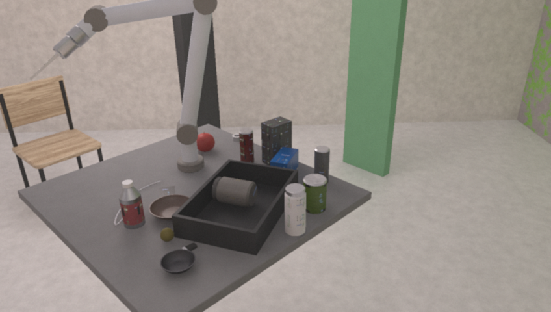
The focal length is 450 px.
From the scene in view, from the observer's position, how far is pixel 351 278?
2.481m

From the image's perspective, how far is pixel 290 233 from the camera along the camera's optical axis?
1.321 meters

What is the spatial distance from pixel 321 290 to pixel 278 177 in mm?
1076

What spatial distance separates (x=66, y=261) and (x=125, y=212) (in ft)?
5.152

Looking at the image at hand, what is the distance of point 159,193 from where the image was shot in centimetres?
156.0

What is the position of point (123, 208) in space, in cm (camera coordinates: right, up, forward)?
(-44.8, -15.4, 134.3)

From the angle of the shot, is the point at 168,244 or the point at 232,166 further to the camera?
the point at 232,166

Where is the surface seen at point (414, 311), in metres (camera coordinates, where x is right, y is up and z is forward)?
(0.693, -0.771, 2.263)

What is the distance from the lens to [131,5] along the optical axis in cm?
150.6

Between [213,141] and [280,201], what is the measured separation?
1.791ft

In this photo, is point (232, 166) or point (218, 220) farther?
point (232, 166)

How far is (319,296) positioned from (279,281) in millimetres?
239

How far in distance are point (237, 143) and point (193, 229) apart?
2.222 feet

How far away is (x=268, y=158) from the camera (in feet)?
5.633

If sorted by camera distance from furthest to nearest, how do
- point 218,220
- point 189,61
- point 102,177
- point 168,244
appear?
point 102,177
point 189,61
point 218,220
point 168,244

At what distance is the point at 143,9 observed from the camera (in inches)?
58.86

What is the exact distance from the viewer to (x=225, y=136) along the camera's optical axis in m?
1.984

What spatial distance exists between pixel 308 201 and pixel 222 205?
0.928 feet

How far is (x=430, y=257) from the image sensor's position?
8.639ft

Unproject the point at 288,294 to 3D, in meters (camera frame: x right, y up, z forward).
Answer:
(0.066, -0.723, 2.381)

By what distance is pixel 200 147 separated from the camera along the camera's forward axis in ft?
5.951

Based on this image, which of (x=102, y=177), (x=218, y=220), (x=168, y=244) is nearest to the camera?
(x=168, y=244)
